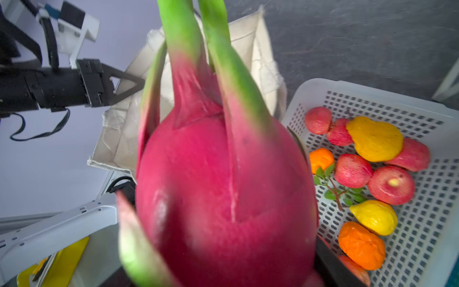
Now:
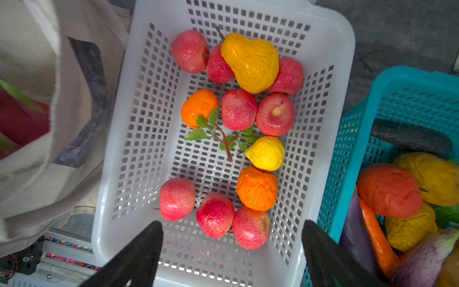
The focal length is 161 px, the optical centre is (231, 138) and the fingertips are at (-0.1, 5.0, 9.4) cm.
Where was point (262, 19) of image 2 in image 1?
[391, 110]
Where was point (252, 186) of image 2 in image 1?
[358, 239]
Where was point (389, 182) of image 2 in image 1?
out of view
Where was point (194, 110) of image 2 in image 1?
[316, 162]
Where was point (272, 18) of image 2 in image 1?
[401, 111]
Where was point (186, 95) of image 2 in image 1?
[309, 149]
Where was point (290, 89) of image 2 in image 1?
[411, 166]
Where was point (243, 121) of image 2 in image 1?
[357, 181]
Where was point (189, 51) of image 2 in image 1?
[320, 121]
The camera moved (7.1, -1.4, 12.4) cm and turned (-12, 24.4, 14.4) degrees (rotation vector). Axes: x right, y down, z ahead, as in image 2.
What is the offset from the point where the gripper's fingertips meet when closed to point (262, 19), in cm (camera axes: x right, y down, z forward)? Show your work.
In image 1: (391, 110)
Lens distortion: small, but non-square pixels can throw off triangulation
Estimated depth ≈ 20.6 cm
Right of the camera ≈ 4.0 cm
Down from the camera ≈ -14.1 cm
Offset = (right, down, depth) - fingertips = (4.0, -14.1, 20.6) - (-0.1, 5.0, 9.4) = (4.1, -19.1, 11.2) cm
Between the fingers? no
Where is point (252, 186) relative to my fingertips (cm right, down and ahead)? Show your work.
In image 1: (358, 239)
Lens distortion: small
With the camera's turn undone = (358, 239) rotated by (12, -24.4, -14.4) degrees = (277, 165)
Parallax in x = 277 - 252 = 25 px
Pixels from centre = 277 - 231 = 46 px
Depth = (focal length * move right - pixels from centre * move ahead) / parallax = (161 * 7.1 - 46 * 12.4) / 25 = (1143.1 - 570.4) / 25 = 572.7 / 25 = 22.9 cm
Right of the camera ≈ 2.9 cm
Down from the camera ≈ 6.5 cm
Offset = (right, down, depth) - fingertips = (2.9, 6.5, 22.9) - (-0.1, 5.0, 9.4) = (3.0, 1.5, 13.5) cm
Between the fingers? no
